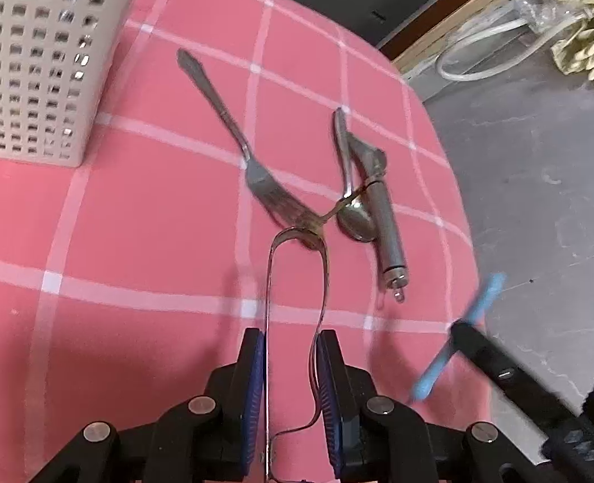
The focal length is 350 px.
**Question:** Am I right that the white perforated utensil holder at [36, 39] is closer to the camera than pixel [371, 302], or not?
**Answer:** Yes.

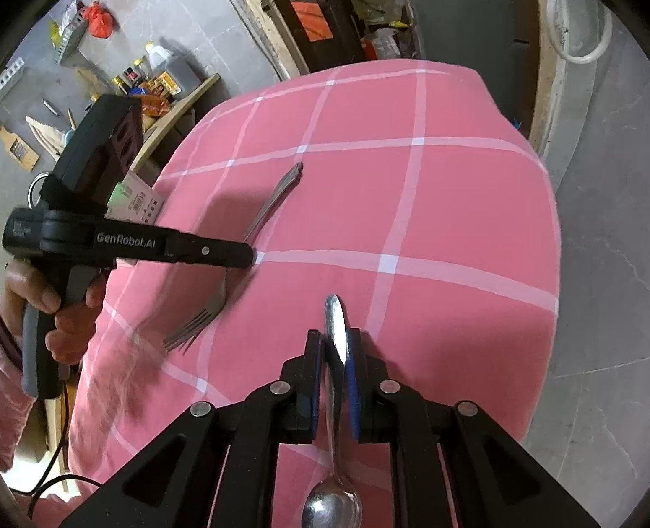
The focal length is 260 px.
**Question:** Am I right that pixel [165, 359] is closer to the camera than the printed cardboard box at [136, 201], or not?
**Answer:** Yes.

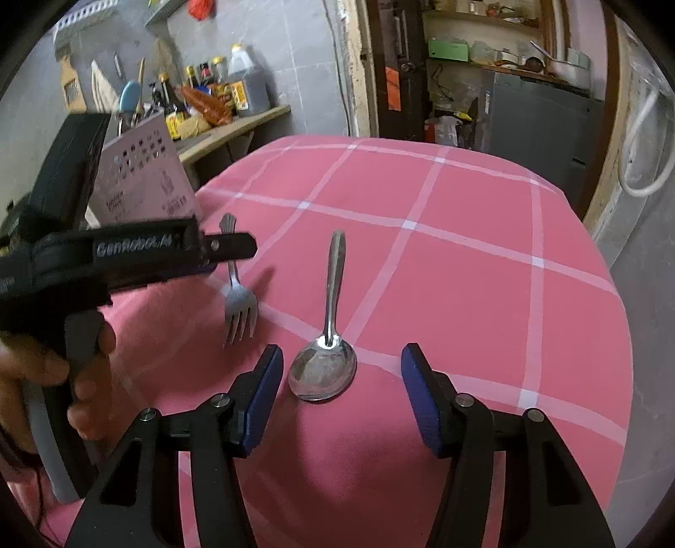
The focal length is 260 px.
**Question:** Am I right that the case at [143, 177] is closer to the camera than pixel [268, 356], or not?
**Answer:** No.

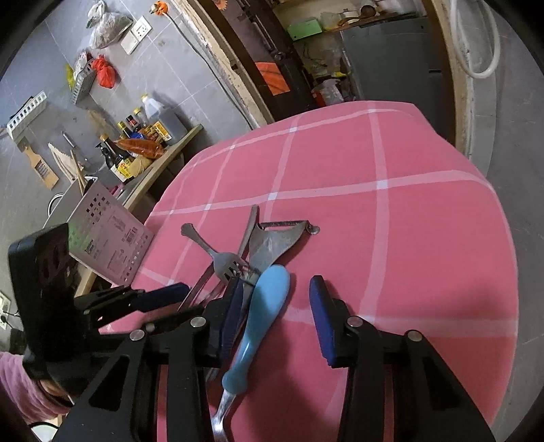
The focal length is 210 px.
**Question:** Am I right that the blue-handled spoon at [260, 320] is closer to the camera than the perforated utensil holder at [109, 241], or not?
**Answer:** Yes.

